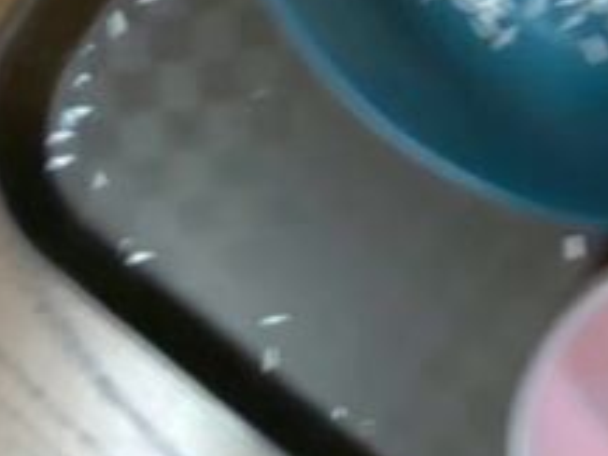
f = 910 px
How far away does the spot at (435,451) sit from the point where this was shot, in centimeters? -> 25.2 cm
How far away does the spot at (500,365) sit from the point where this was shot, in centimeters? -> 24.6 cm
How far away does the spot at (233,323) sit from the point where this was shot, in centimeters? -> 26.2 cm
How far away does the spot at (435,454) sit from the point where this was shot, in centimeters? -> 25.2 cm
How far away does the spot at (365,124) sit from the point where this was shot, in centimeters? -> 25.0 cm
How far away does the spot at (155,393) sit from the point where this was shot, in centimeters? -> 27.2 cm
